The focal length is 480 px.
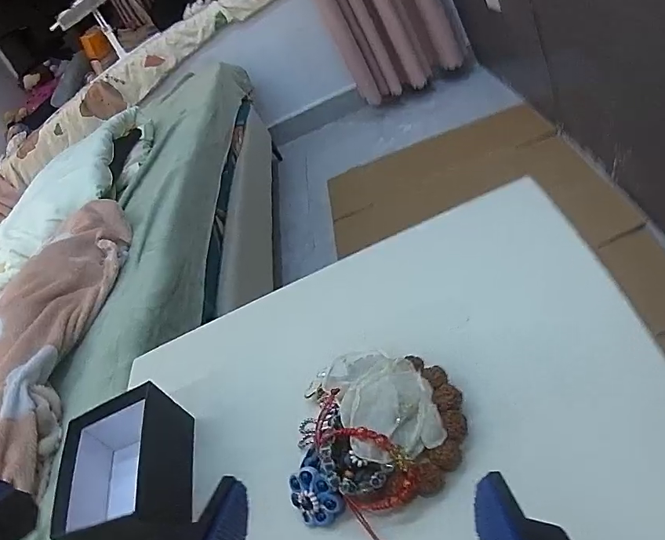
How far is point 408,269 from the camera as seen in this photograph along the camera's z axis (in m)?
0.40

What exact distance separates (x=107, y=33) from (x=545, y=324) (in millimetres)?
1977

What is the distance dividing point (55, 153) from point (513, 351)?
2.09 meters

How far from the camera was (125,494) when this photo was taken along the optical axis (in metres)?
0.36

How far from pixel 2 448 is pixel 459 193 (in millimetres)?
1114

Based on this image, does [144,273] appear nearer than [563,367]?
No

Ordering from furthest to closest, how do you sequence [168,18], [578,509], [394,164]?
[168,18] → [394,164] → [578,509]

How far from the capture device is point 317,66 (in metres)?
1.75

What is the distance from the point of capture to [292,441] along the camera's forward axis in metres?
0.33

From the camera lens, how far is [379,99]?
1.69 metres

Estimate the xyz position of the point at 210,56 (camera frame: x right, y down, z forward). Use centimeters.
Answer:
(-46.1, -82.6, 166.7)

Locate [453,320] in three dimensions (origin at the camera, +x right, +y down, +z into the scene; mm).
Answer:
(86, 35, 337)

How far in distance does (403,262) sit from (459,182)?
2.960ft

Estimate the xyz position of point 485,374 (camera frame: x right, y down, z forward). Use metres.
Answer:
(0.098, 0.065, 0.294)

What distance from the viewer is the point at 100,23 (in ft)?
5.25

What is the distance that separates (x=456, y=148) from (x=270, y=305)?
1070 millimetres

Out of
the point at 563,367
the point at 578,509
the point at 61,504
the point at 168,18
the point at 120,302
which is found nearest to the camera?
the point at 578,509

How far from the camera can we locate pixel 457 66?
164.4 centimetres

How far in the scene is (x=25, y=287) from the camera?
646 mm

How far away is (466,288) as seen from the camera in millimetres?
352

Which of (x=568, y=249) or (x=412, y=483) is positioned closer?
(x=412, y=483)

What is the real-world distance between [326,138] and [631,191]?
3.803ft

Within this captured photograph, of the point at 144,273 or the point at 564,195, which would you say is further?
the point at 564,195
